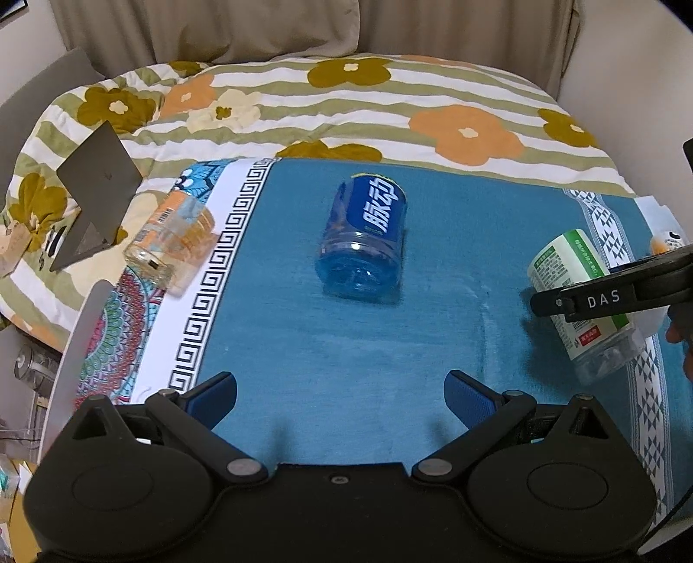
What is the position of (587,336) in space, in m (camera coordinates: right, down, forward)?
(0.168, 0.024, 0.171)

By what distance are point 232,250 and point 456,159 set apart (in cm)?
55.5

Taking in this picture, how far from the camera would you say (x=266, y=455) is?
0.208 metres

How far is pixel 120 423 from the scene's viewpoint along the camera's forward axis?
0.224 ft

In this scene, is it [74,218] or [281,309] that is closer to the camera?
[281,309]

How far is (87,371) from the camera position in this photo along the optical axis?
0.751 ft

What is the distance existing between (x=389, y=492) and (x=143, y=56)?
1701 millimetres

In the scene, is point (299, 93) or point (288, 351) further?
point (299, 93)

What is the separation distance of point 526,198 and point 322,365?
295 millimetres

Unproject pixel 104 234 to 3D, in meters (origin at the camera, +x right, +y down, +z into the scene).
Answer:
(-0.484, -0.136, 0.525)

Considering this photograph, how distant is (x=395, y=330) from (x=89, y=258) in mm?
662

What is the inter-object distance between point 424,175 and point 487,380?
0.233m

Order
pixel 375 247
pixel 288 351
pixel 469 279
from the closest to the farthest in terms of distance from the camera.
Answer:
1. pixel 375 247
2. pixel 288 351
3. pixel 469 279

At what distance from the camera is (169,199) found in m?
0.260

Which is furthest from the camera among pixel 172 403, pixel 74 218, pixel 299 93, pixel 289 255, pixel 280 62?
pixel 280 62

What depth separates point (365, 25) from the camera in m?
0.934

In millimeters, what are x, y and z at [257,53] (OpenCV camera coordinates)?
(-347, -1048, 1043)

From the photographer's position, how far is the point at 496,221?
11.84 inches

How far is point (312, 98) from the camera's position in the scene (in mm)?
790

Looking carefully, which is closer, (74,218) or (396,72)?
(74,218)

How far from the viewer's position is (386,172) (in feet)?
1.120

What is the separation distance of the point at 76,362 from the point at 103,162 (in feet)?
1.865

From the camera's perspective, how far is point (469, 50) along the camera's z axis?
3.167 ft
